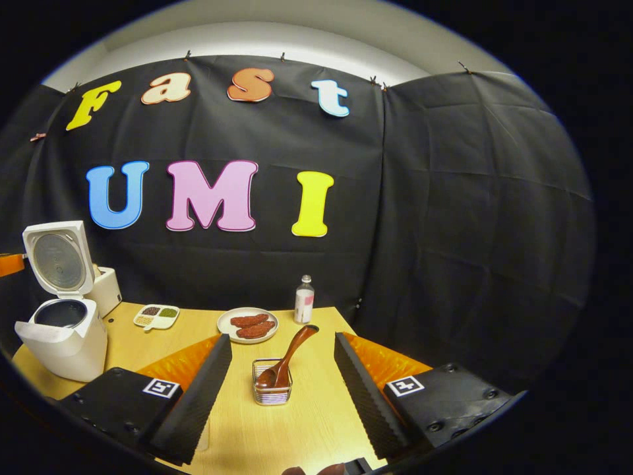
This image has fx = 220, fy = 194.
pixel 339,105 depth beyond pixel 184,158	0.262 metres.
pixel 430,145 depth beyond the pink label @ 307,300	0.138 metres.
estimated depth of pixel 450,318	0.664 metres.
